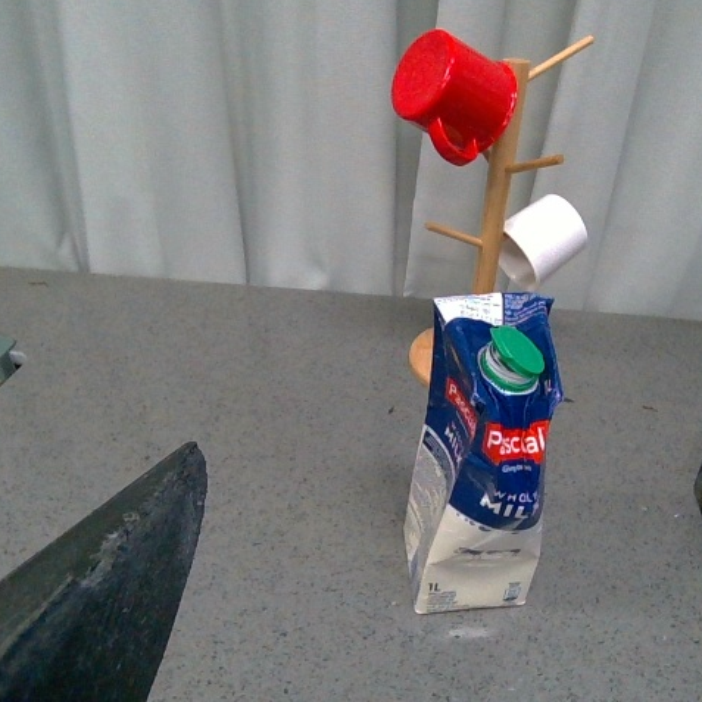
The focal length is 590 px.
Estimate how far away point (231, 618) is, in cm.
36.9
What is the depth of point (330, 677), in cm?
34.3
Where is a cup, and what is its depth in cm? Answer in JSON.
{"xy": [454, 91], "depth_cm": 41.2}
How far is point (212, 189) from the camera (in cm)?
67.8
